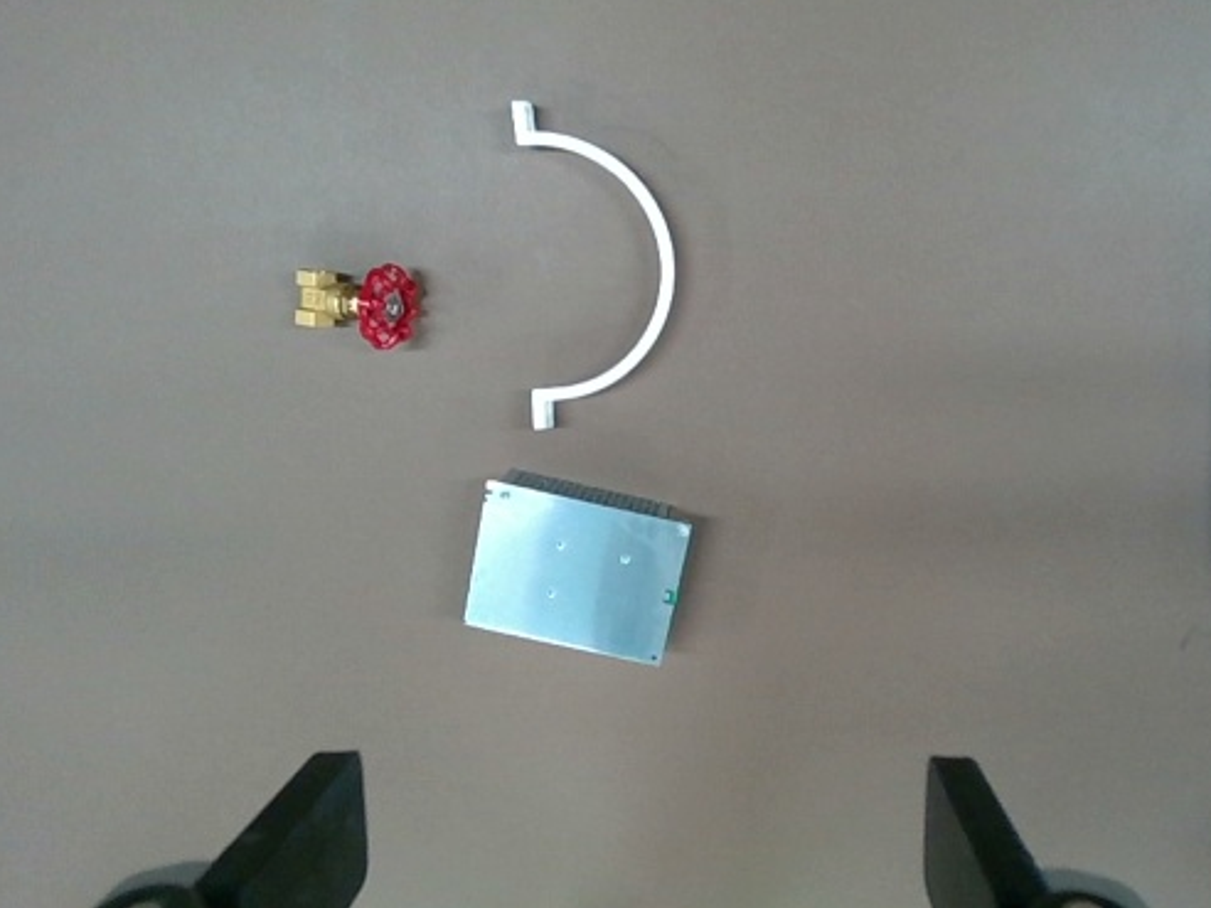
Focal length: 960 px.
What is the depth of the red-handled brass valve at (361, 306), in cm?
59.2
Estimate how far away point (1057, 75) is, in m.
0.570
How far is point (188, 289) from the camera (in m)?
0.611
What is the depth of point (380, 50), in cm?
57.8
